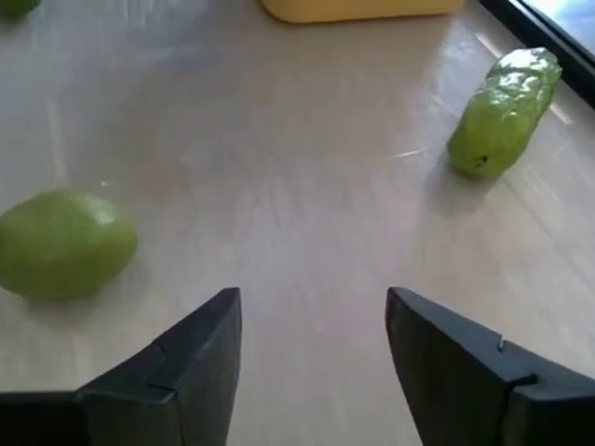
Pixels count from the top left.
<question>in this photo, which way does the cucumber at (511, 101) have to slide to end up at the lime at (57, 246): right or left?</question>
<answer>Left</answer>
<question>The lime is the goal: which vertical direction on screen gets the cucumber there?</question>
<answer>Down</answer>
